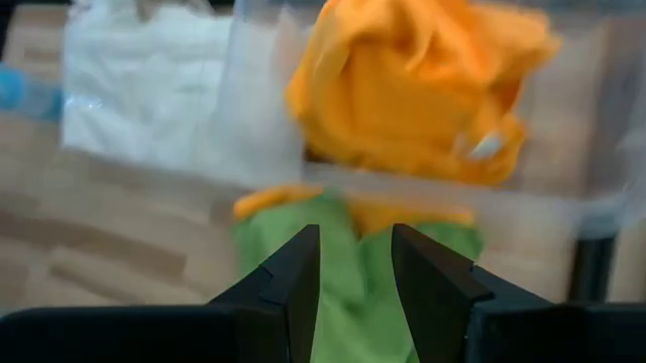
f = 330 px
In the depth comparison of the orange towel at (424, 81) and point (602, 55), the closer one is the orange towel at (424, 81).
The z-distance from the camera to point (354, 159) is 27.4 centimetres.
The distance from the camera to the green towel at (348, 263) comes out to 27.7 centimetres.
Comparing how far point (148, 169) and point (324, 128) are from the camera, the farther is point (148, 169).
